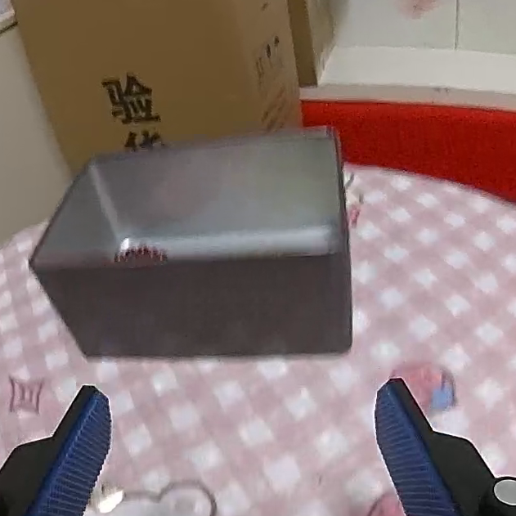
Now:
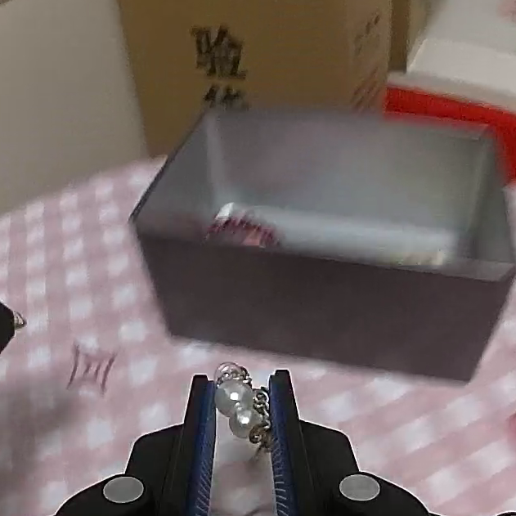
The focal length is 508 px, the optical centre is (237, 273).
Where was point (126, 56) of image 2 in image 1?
[47, 117]
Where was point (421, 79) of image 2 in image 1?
[332, 89]
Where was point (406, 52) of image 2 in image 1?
[314, 66]
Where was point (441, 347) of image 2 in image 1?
[314, 326]
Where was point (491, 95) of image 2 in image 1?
[403, 91]
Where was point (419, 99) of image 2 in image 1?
[331, 108]
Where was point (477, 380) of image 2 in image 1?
[354, 348]
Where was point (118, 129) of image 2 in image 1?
[50, 187]
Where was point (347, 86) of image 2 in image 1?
[255, 110]
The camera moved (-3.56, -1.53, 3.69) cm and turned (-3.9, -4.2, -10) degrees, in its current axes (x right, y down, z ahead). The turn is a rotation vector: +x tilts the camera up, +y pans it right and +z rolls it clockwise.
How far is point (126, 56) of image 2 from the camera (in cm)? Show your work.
Match in image 1: (47, 117)
Lens distortion: too large to triangulate
Depth by eye ≈ 96.5 cm
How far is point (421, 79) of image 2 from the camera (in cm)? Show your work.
Match in image 1: (332, 89)
Lens distortion: too large to triangulate
Depth by eye ≈ 110.3 cm
